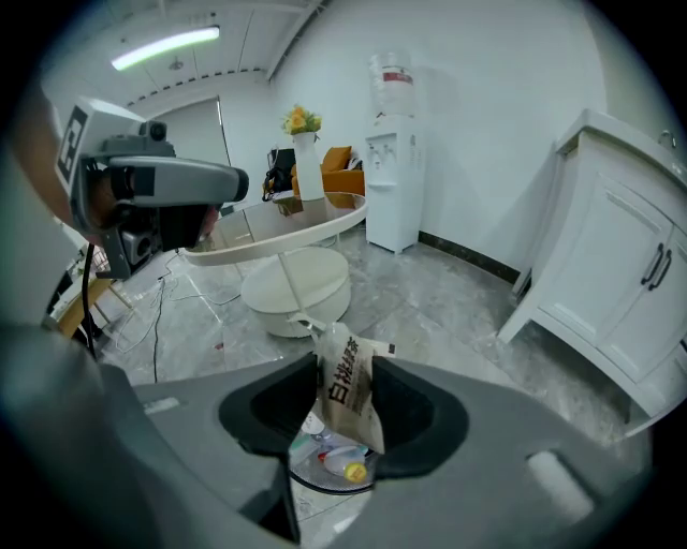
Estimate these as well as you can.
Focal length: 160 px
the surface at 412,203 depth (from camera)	0.981 m.
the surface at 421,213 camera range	1.092 m.
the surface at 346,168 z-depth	1.475 m.
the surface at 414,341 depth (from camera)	0.554 m.
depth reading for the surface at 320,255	0.763 m.
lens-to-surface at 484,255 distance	0.836 m.
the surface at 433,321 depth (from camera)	0.619 m.
